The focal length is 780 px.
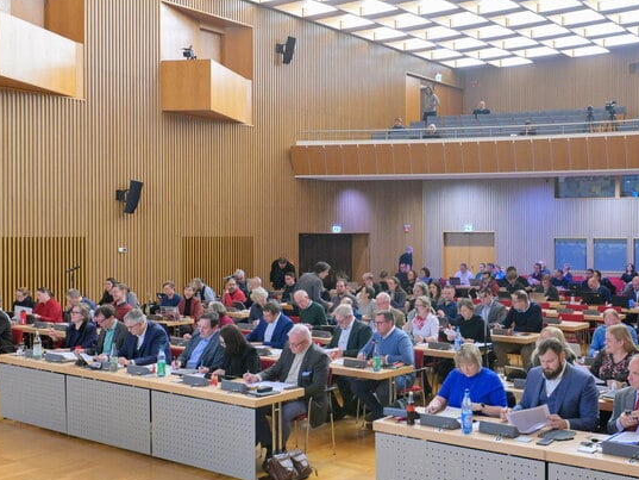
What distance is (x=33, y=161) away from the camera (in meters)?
14.4

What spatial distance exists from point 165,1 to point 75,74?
291 centimetres

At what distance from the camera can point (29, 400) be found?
8859 mm

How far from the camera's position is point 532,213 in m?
21.7

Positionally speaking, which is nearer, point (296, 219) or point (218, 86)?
point (218, 86)

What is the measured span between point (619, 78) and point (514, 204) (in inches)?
182

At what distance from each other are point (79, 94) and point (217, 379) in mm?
9220

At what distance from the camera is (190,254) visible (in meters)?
16.9

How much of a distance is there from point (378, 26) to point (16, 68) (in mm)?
9429

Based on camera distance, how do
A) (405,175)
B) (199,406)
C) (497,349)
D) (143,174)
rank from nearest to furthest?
(199,406), (497,349), (143,174), (405,175)

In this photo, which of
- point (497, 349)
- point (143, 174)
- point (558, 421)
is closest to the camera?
point (558, 421)

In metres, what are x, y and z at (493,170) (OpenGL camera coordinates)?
(4.08, 1.63, -18.13)

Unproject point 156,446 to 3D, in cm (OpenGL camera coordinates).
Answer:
(-149, -191, -740)

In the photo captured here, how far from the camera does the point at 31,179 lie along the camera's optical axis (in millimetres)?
14333

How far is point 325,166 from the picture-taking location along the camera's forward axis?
63.1 ft

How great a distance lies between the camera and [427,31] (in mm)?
20169

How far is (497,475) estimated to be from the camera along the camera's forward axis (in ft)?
15.9

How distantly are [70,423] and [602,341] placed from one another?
219 inches

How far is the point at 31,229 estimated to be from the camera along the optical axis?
14287 millimetres

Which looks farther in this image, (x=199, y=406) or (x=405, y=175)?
(x=405, y=175)

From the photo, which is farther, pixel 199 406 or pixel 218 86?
pixel 218 86

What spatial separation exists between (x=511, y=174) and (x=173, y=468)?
42.7 ft

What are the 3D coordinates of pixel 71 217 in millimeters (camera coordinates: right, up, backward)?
(-4437, 392, -14889)
